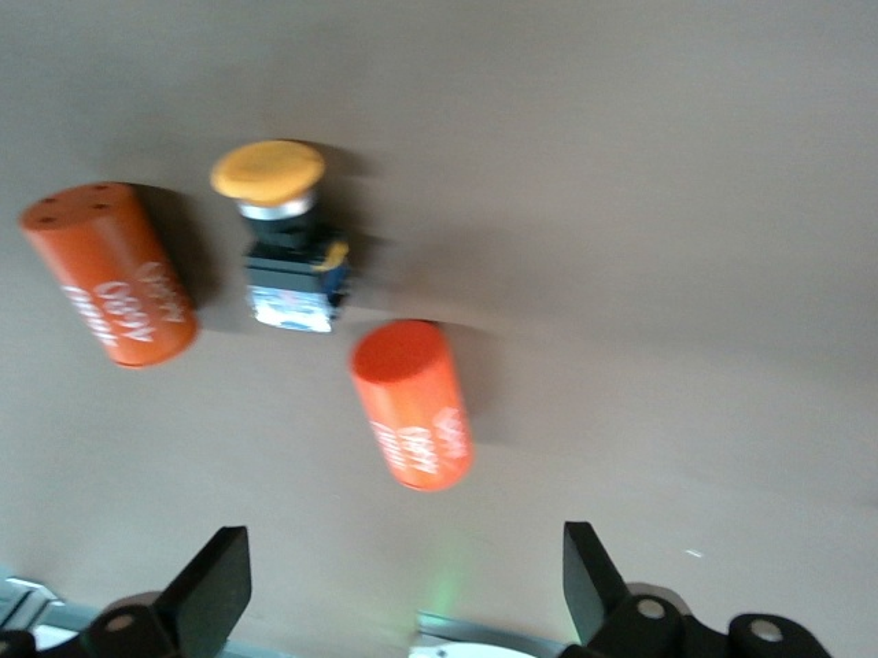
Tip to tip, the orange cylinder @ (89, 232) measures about 3.5 inches.
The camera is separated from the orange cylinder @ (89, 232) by 8.8 inches.
